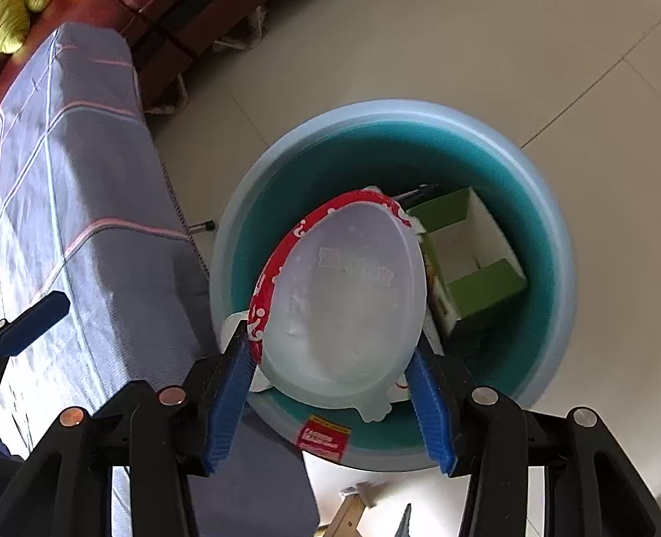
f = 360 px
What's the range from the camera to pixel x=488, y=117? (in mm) 586 mm.
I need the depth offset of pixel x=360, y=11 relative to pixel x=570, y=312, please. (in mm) 529 mm.
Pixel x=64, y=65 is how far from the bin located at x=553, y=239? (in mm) 497 mm.
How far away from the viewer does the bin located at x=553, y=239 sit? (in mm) 171 mm.
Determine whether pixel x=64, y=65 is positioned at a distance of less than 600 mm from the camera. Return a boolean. True
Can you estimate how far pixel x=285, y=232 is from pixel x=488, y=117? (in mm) 525 mm.
